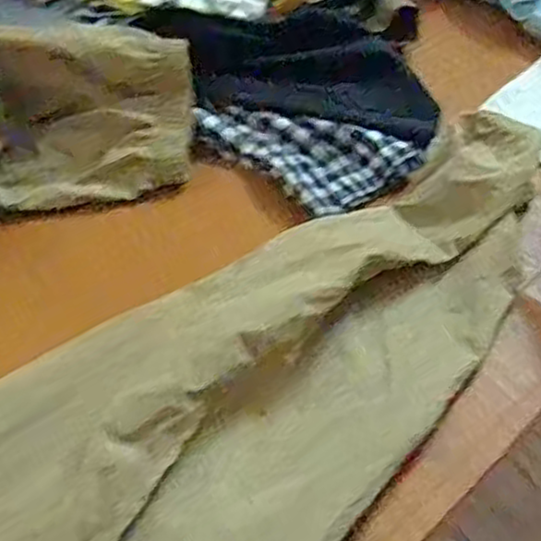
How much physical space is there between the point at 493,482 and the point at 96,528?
208 mm

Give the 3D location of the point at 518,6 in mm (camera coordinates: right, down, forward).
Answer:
(241, -258, 670)

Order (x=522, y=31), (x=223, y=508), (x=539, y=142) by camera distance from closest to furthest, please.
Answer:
1. (x=223, y=508)
2. (x=539, y=142)
3. (x=522, y=31)

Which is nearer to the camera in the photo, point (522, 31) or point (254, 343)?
point (254, 343)

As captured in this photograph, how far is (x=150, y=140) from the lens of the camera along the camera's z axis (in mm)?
558

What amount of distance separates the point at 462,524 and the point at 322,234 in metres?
0.188

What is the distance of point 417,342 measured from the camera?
18.25 inches

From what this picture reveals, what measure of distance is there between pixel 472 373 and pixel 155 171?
0.267 m

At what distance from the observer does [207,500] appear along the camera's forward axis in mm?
409

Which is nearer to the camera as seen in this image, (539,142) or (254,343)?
(254,343)

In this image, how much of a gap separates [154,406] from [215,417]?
0.038m

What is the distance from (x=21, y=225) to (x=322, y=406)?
0.244 meters

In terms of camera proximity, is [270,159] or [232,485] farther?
[270,159]

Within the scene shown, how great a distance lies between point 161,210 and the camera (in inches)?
22.00

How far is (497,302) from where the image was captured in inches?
19.14

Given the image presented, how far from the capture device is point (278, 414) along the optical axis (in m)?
0.441

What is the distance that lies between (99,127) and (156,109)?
4.5 centimetres

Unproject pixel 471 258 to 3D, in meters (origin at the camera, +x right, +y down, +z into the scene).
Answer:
(0.136, -0.007, 0.494)

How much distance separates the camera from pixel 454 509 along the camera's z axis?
421 millimetres

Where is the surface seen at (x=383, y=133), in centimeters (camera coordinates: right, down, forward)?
(8.8, -10.7, 56.6)

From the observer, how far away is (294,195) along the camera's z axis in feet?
1.780

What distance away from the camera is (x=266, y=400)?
443 mm

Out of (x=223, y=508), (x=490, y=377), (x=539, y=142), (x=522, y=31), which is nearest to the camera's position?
(x=223, y=508)
